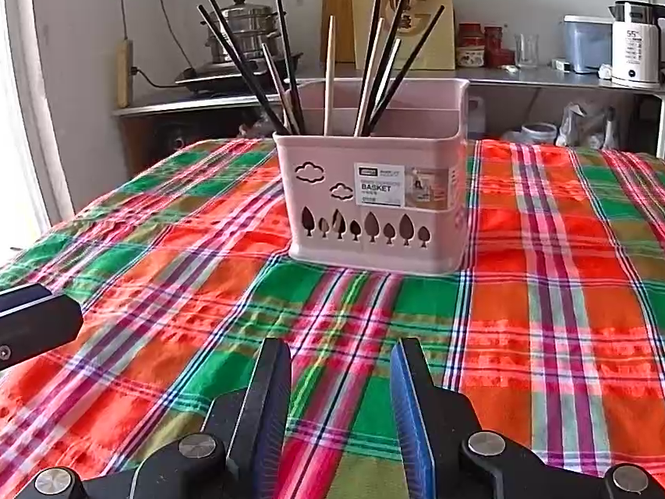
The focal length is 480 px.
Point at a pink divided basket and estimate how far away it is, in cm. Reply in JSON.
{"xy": [380, 200], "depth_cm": 36.7}
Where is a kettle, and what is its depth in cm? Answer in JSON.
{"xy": [636, 32], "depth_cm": 101.7}
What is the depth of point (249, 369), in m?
0.290
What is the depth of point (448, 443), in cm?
7.9
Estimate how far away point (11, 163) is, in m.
1.339
